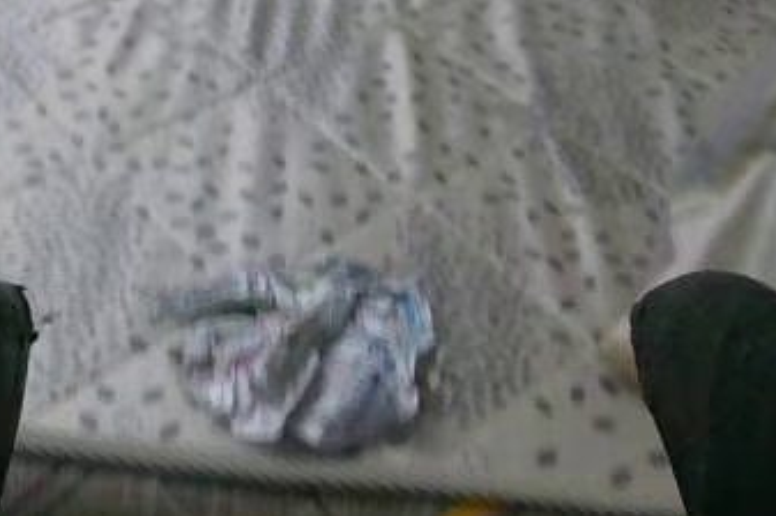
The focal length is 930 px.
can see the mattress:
yep
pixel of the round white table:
not in this picture
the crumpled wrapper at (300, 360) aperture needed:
9.5 centimetres
